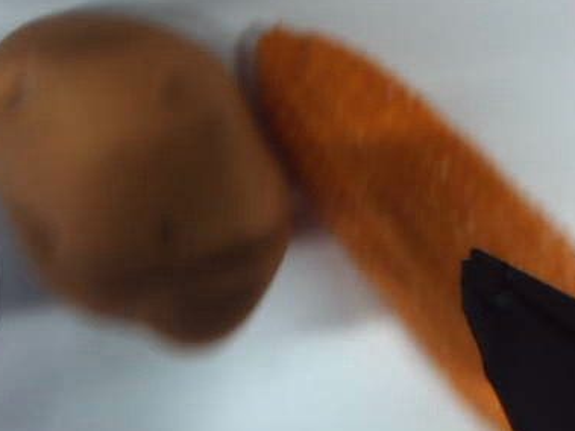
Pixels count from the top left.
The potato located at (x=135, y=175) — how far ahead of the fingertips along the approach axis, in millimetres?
23
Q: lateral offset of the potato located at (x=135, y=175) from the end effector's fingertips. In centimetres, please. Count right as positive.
-2.1
